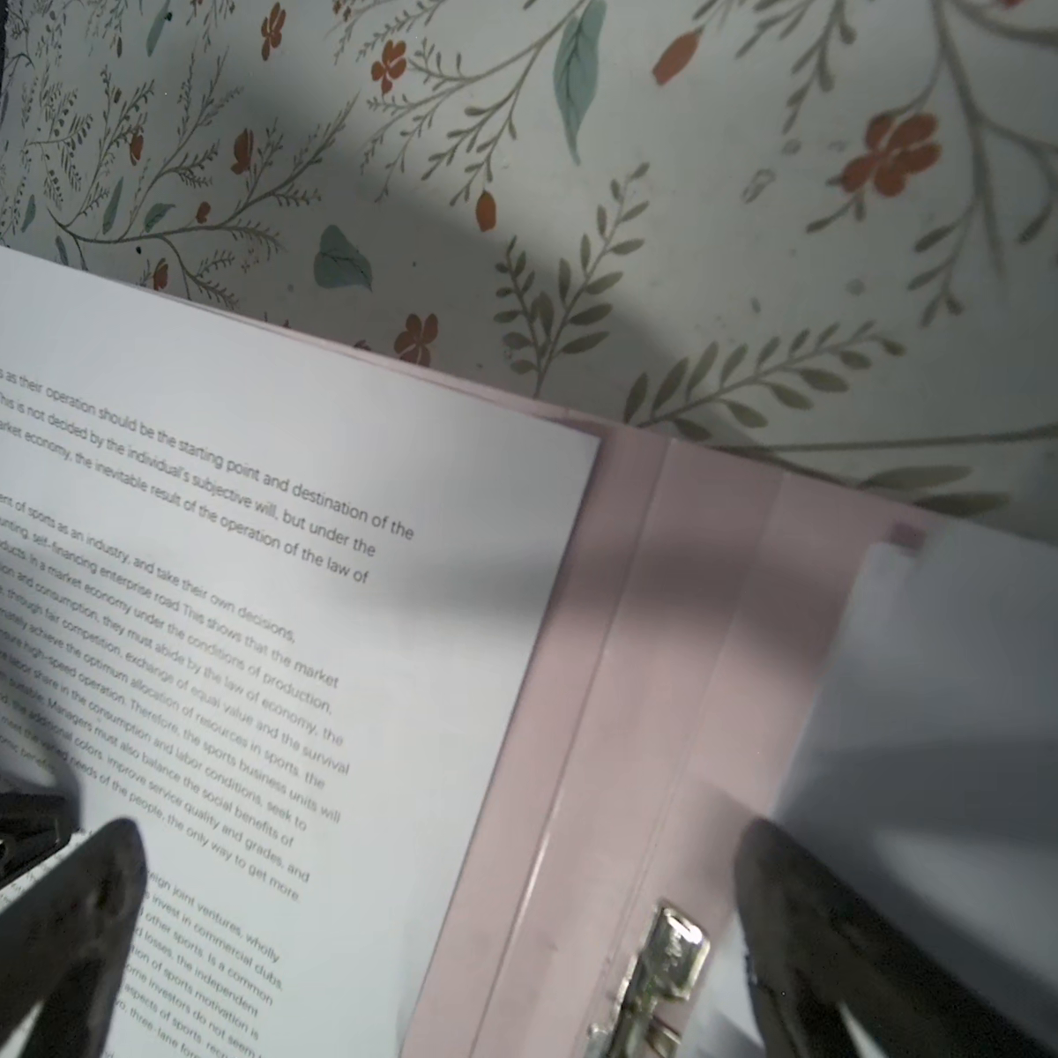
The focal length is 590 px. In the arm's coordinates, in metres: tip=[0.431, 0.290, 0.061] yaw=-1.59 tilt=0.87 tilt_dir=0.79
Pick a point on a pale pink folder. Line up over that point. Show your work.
Pale pink folder: pixel (716, 548)
Spot straight below the gripper: (581, 772)
Error right in the image ≈ 0.031 m
Error up in the image ≈ 0.047 m
Image right, in the arm's axes = (cos(yaw), sin(yaw)) = (cos(-1.59), sin(-1.59)) = (-0.019, -1.000)
Image up, in the arm's axes = (-sin(yaw), cos(yaw)) = (1.000, -0.019)
Move = error right × image right + error up × image up = 0.031 × (-0.019, -1.000) + 0.047 × (1.000, -0.019) = (0.046, -0.032) m
Goal = tip + move = (0.431, 0.290) + (0.046, -0.032) = (0.477, 0.258) m
Distance to move = √(0.046² + (-0.032)²) = 0.056 m
Lined up before moving (within 0.02 m)? 0.056 ≥ 0.02, so no
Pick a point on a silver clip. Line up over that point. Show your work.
Silver clip: pixel (669, 964)
Spot straight below the gripper: (581, 772)
Error right in the image ≈ 0.019 m
Error up in the image ≈ -0.032 m
Image right, in the arm's axes = (cos(yaw), sin(yaw)) = (cos(-1.59), sin(-1.59)) = (-0.019, -1.000)
Image up, in the arm's axes = (-sin(yaw), cos(yaw)) = (1.000, -0.019)
Move = error right × image right + error up × image up = 0.019 × (-0.019, -1.000) + (-0.032) × (1.000, -0.019) = (-0.032, -0.018) m
Goal = tip + move = (0.431, 0.290) + (-0.032, -0.018) = (0.399, 0.272) m
Distance to move = √((-0.032)² + (-0.018)²) = 0.037 m
Lined up before moving (within 0.02 m)? 0.037 ≥ 0.02, so no
